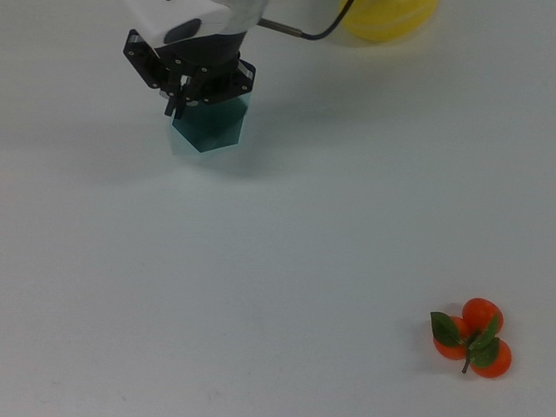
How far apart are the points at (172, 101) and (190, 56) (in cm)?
11.2
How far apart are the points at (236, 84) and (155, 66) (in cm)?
8.6
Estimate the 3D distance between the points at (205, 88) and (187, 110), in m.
0.039
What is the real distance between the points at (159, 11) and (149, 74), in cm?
15.6
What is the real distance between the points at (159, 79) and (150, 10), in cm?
16.5
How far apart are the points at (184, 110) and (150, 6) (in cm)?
20.9
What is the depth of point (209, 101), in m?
0.740
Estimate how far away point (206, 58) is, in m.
0.649
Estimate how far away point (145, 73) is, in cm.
71.7
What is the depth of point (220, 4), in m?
0.580
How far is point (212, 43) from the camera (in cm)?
63.3
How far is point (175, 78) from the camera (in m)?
0.709
